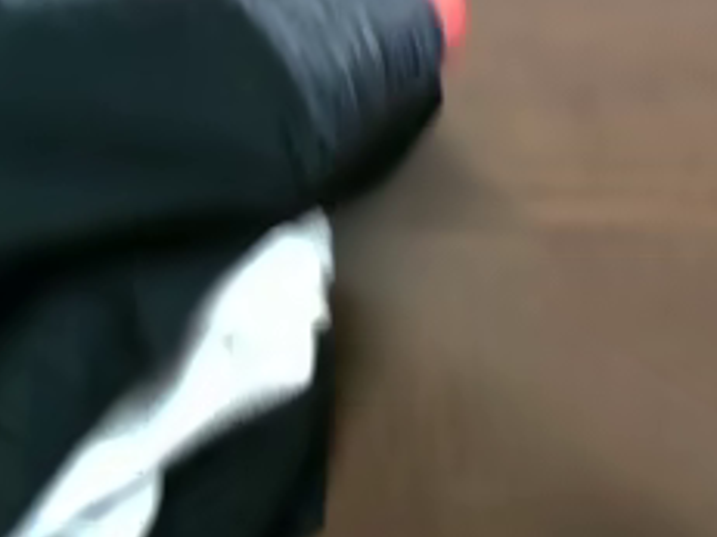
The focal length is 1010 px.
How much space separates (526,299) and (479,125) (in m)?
0.087

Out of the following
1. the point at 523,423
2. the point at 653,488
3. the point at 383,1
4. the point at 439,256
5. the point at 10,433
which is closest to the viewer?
the point at 10,433

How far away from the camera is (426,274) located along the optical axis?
1.032 ft

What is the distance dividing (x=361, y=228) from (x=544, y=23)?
0.132m

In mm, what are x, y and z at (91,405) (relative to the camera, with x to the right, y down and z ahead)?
(-46, 25, 191)

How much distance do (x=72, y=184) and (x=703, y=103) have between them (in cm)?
25.0

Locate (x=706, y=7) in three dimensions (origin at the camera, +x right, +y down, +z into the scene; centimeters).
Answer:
(14.2, -10.7, 39.6)

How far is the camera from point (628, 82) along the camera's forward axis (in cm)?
36.8

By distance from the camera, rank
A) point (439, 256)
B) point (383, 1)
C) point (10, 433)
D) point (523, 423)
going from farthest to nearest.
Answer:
point (439, 256) > point (523, 423) > point (383, 1) > point (10, 433)

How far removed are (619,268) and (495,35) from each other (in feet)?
0.454

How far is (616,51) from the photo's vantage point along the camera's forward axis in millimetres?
384

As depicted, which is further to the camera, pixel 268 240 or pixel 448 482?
pixel 448 482

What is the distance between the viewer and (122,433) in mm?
197

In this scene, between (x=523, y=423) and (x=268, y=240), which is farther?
(x=523, y=423)

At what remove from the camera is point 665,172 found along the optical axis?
0.330m

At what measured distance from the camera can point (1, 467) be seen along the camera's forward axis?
181 mm

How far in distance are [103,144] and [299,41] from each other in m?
0.041

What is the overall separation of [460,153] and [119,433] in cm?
18.9

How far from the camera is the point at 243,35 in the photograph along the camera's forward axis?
0.191 meters

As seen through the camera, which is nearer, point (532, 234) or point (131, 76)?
point (131, 76)

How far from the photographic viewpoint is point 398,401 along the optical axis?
0.281m

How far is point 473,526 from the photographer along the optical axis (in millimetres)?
250

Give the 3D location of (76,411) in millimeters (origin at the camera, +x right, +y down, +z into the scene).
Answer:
(-48, 25, 189)
